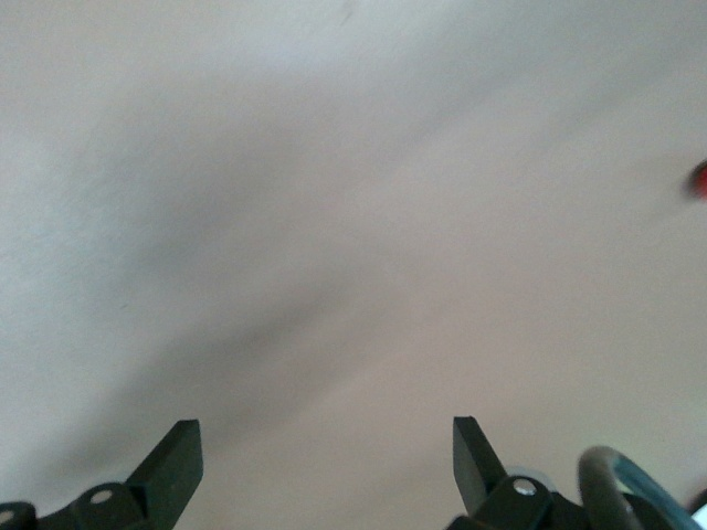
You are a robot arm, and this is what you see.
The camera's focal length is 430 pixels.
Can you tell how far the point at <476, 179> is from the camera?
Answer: 12.0 inches.
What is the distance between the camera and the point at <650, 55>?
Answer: 11.2 inches.
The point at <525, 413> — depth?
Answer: 16.6 inches.
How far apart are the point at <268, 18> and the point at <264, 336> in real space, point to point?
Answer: 8.7 inches.
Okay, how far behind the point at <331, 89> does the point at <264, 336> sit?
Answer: 2.9 inches.
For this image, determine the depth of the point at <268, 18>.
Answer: 9.6 inches.
